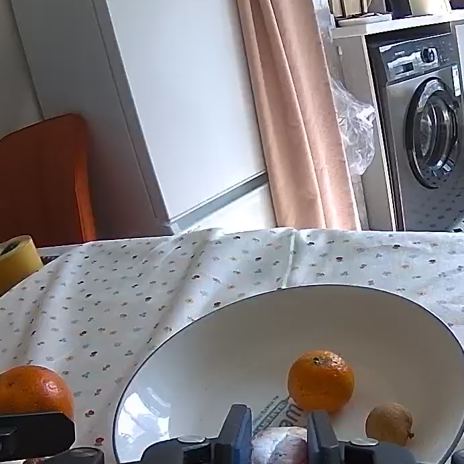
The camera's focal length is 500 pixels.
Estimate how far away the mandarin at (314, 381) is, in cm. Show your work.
Actual size ≈ 3.9 cm
Edge pixels: (288, 379), (354, 384)
Size in pixels = √((354 − 288)² + (384 − 379)²) = 66 px
Depth = focal length × actual size ÷ size in pixels = 500 × 3.9 ÷ 66 = 29.5 cm
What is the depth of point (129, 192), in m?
1.147
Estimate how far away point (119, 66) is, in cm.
95.1
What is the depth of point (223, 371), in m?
0.343
